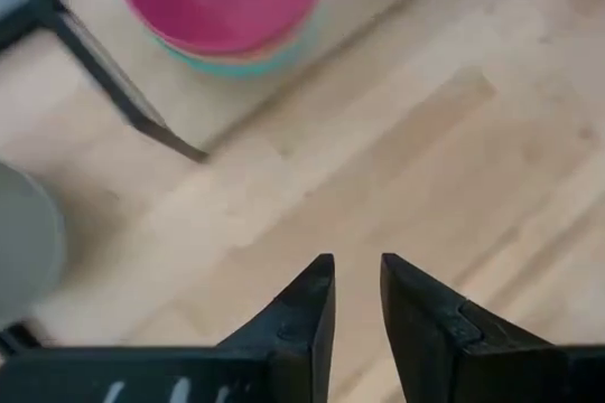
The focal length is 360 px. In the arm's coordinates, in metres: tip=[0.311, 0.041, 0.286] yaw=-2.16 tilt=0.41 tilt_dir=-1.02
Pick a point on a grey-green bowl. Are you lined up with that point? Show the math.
Grey-green bowl: at (8, 258)
Where the gripper would land: (292, 228)
Error right in the picture: about -0.269 m
Error up in the picture: about -0.024 m
Picture right, in the arm's axes = (cos(yaw), sin(yaw)) = (cos(-2.16), sin(-2.16)) = (-0.556, -0.831)
Picture up, in the arm's axes = (-sin(yaw), cos(yaw)) = (0.831, -0.556)
Move = error right * picture right + error up * picture up = -0.269 * (-0.556, -0.831) + (-0.024) * (0.831, -0.556) = (0.130, 0.237) m
Target = tip + move = (0.311, 0.041) + (0.130, 0.237) = (0.441, 0.278) m
Distance to move = sqrt(0.130^2 + 0.237^2) = 0.270 m
Lined up (within 0.02 m)? 0.270 >= 0.02, so no
